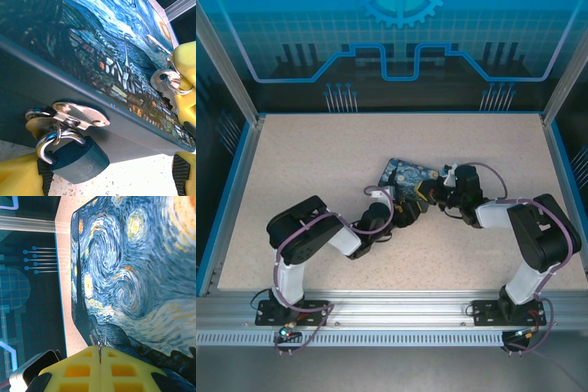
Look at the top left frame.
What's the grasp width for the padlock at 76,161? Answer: 2.2 centimetres
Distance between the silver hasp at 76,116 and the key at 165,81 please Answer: 4.9 centimetres
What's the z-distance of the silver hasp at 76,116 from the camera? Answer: 6.0 centimetres
